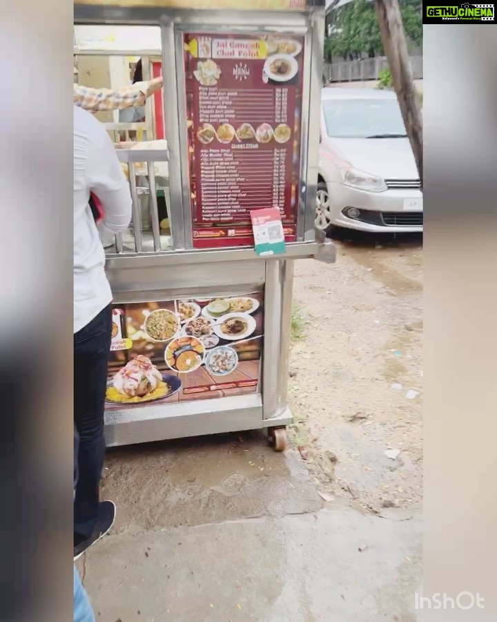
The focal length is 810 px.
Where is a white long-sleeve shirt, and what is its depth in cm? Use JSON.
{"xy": [113, 206], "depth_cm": 272.0}
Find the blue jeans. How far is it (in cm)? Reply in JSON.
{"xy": [90, 417], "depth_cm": 285.4}
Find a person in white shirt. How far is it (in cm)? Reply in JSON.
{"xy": [91, 314], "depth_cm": 264.8}
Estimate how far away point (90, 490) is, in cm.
292.3
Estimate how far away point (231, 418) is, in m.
3.51
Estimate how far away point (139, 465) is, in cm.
356.2
